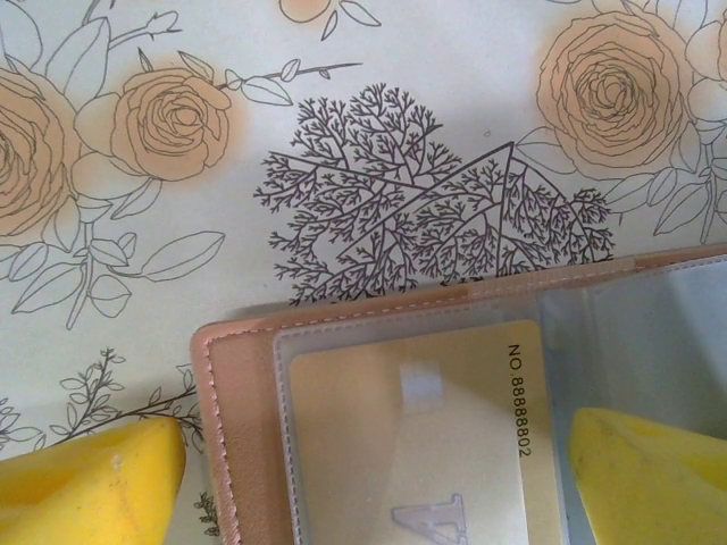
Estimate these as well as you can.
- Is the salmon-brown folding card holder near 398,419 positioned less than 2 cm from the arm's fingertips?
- Yes
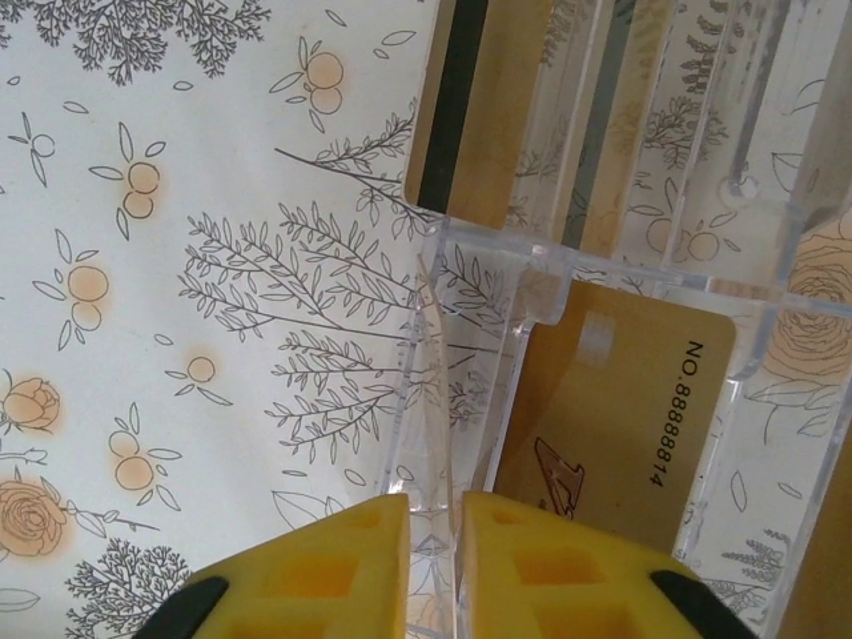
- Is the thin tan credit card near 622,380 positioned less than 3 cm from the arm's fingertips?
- No
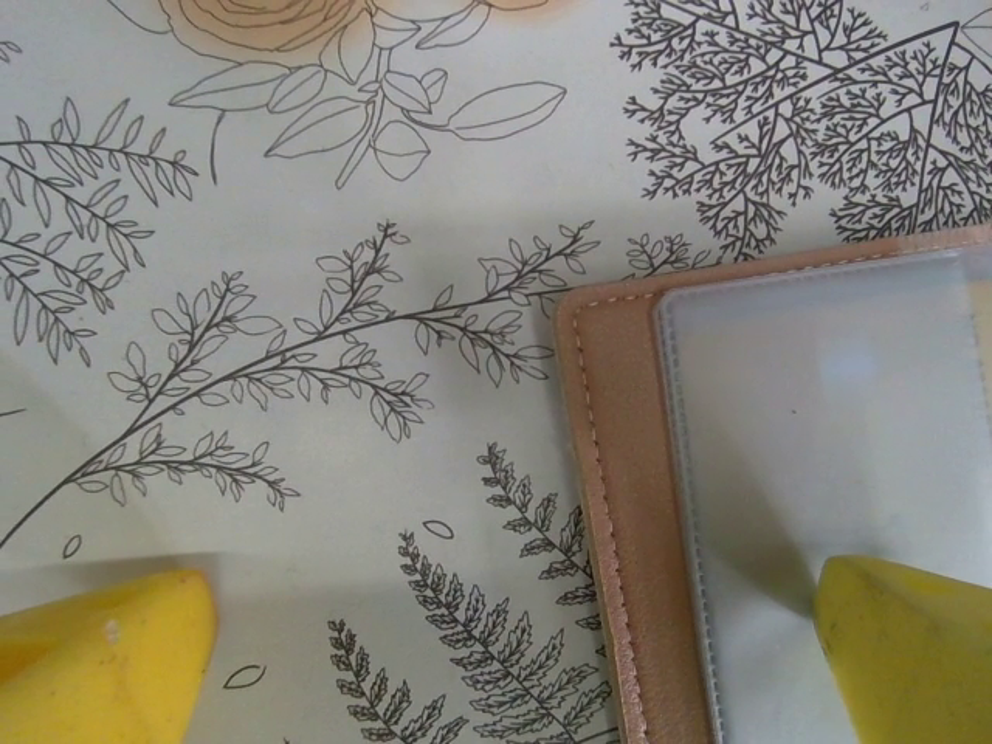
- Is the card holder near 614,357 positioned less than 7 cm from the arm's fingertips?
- Yes
